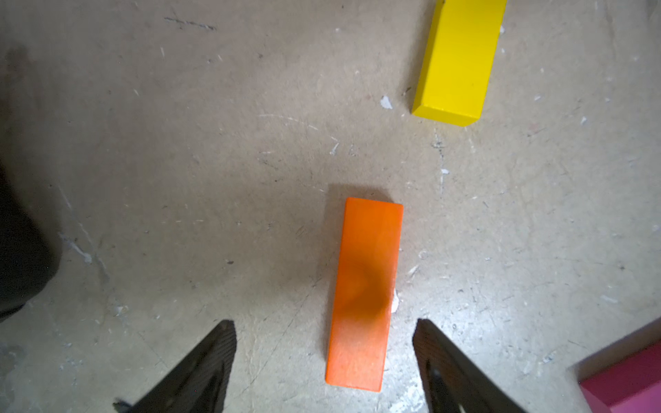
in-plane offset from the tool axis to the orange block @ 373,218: 0.022 meters right, 0.030 meters up.
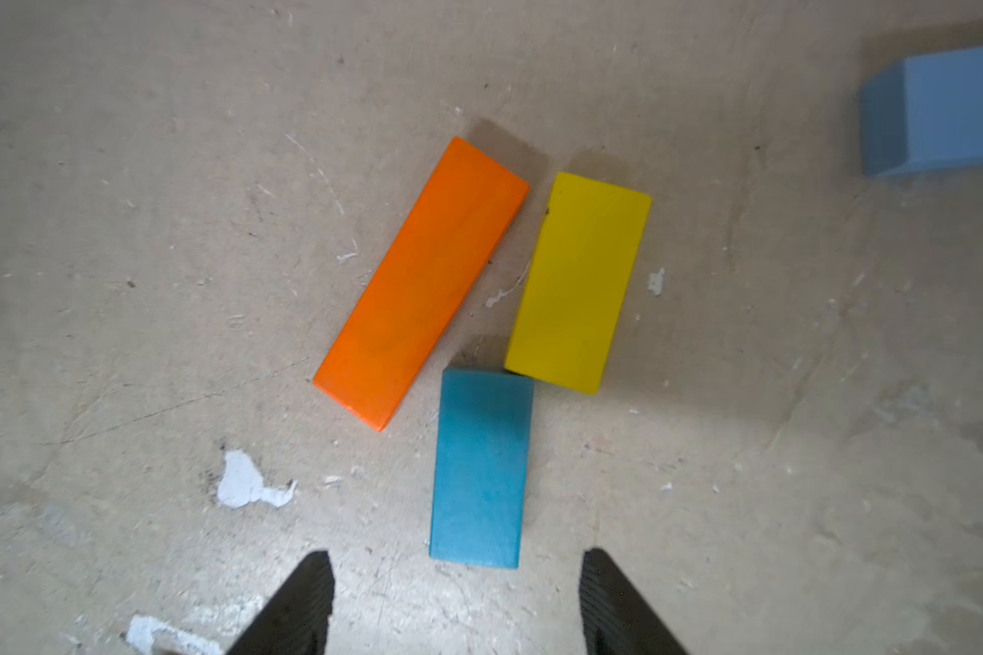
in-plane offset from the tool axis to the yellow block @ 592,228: 0.042 meters right, 0.055 meters up.
